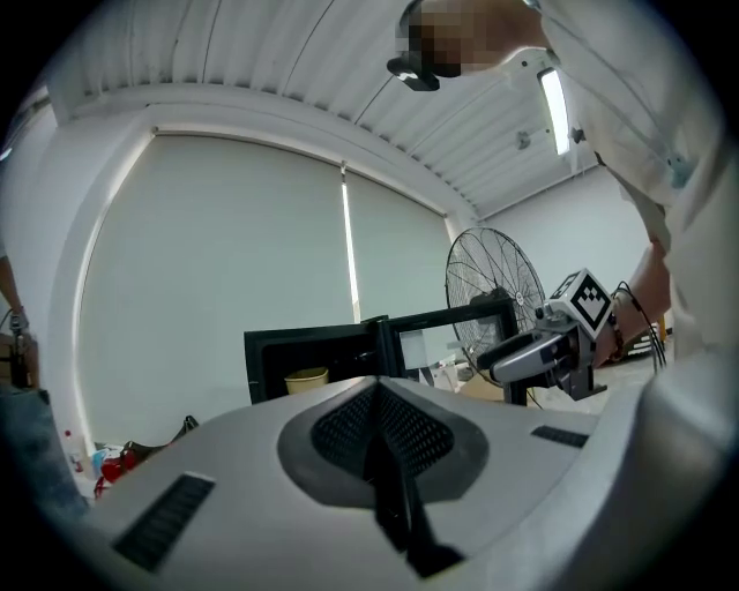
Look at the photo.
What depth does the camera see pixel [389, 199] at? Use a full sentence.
The distance from the camera to pixel [389, 199] comes out to 1713 millimeters.
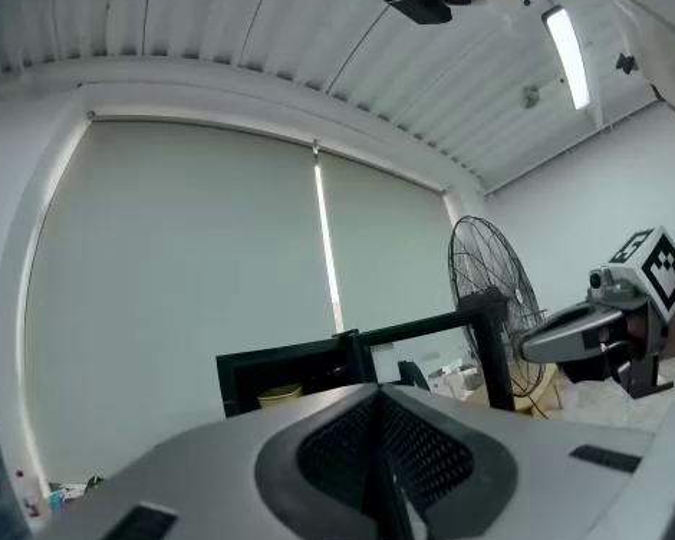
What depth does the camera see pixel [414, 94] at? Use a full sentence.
The distance from the camera to pixel [414, 94] comes out to 1536 millimeters.
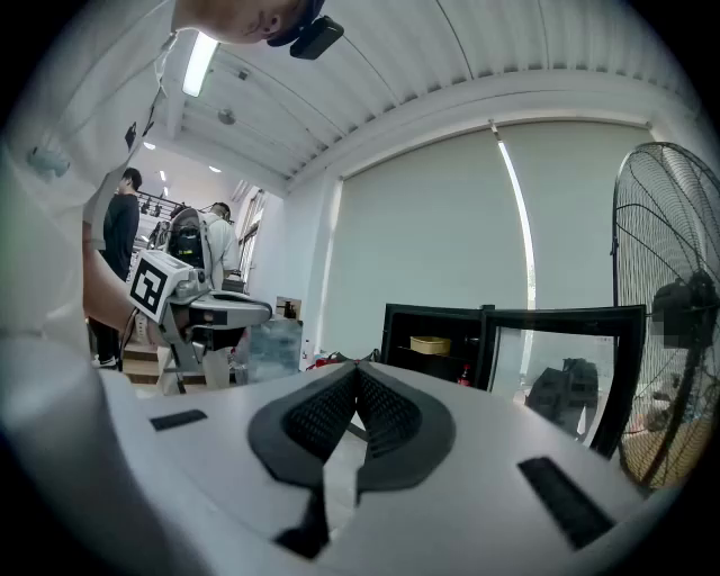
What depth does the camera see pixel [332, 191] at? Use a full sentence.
The distance from the camera to pixel [332, 191] comes out to 1902 millimeters.
